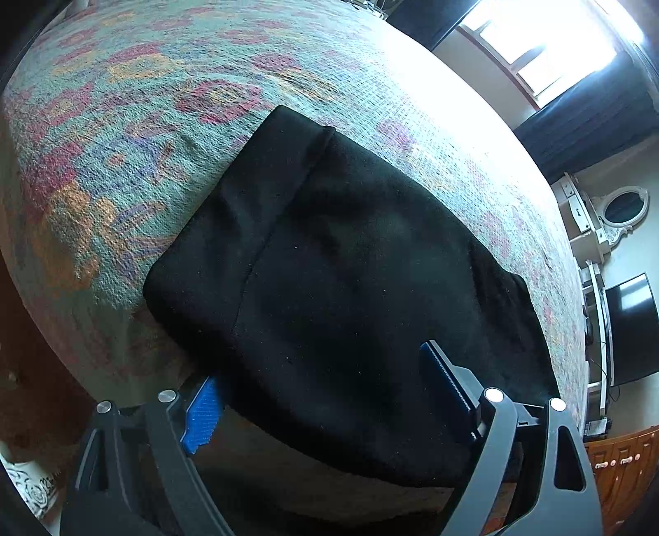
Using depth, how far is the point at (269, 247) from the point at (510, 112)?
About 327.0 cm apart.
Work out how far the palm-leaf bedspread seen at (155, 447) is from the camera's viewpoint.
I can't answer that: there isn't a palm-leaf bedspread in the photo.
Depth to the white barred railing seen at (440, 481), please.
I can't spot any white barred railing.
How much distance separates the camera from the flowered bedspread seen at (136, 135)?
Estimated at 17.7 cm.
